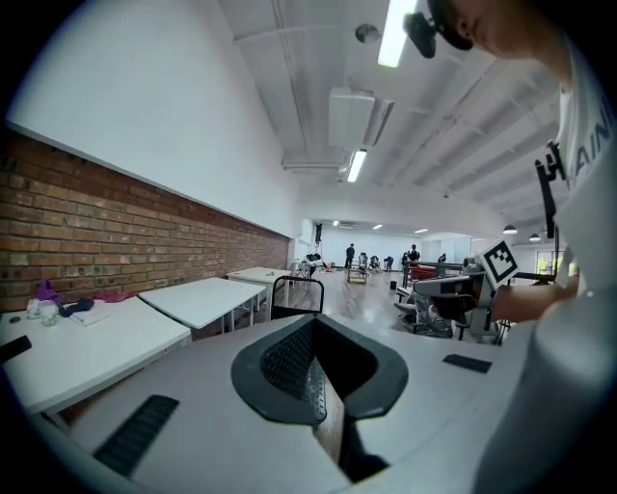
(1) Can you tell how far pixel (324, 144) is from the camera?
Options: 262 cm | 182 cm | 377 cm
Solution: 262 cm
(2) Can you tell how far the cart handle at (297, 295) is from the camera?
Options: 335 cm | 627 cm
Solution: 335 cm
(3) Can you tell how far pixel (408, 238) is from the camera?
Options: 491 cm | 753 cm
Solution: 491 cm
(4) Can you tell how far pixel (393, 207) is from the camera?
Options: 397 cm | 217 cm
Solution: 397 cm
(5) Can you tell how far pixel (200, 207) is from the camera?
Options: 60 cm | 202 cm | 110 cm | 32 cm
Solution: 110 cm
